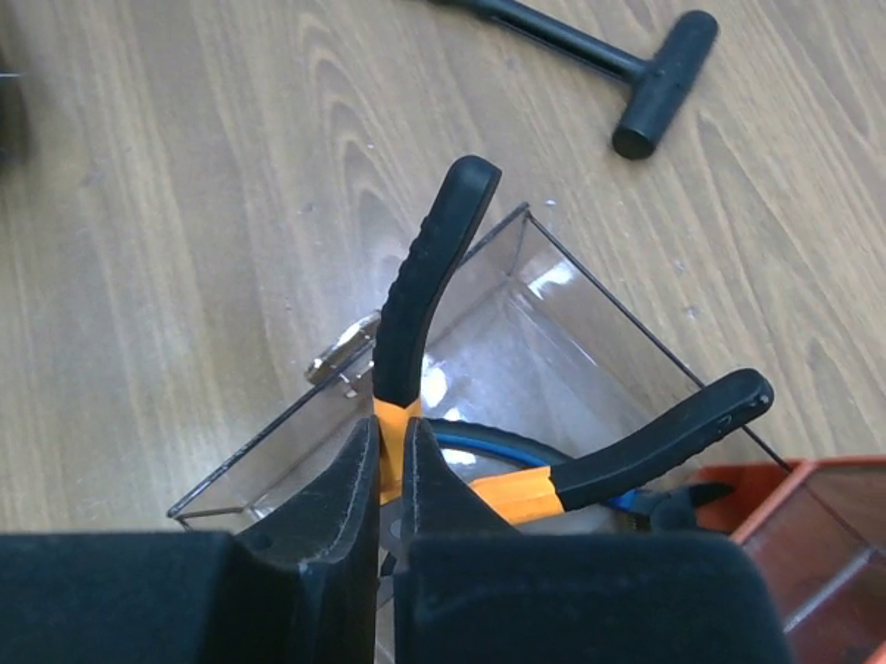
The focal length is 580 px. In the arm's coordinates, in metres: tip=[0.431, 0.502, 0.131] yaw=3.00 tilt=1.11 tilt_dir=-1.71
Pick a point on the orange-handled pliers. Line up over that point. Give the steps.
Orange-handled pliers: pixel (431, 277)
Going straight down, the gripper lands at: (406, 459)
Error right in the image ≈ 0.009 m
Error up in the image ≈ 0.030 m
Image right, in the arm's axes = (cos(yaw), sin(yaw)) = (cos(3.00), sin(3.00)) = (-0.990, 0.141)
Image up, in the arm's axes = (-sin(yaw), cos(yaw)) = (-0.141, -0.990)
Move = error right × image right + error up × image up = 0.009 × (-0.990, 0.141) + 0.030 × (-0.141, -0.990) = (-0.013, -0.028) m
Target = tip + move = (0.431, 0.502) + (-0.013, -0.028) = (0.418, 0.474) m
Length of the move = √((-0.013)² + (-0.028)²) = 0.031 m
Already lined up (within 0.02 m)? 0.031 ≥ 0.02, so no
